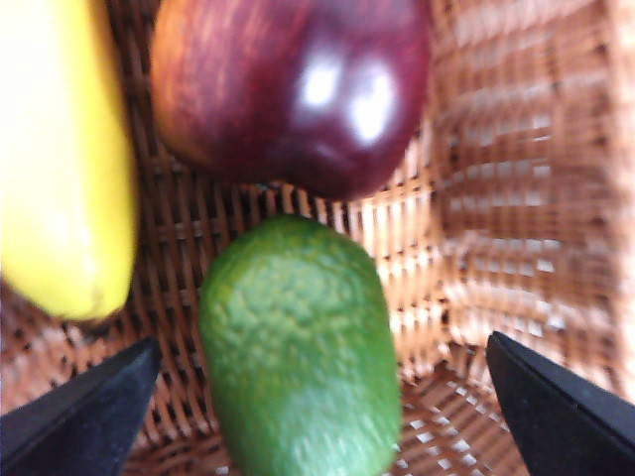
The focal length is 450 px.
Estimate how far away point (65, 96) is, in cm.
9.9
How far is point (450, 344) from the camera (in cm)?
16.7
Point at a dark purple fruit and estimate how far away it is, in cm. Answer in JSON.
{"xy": [297, 89], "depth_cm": 8.9}
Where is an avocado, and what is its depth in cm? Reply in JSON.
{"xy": [297, 347], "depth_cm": 9.9}
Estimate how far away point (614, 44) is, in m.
0.101
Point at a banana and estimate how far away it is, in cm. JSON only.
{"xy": [60, 158], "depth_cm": 10.0}
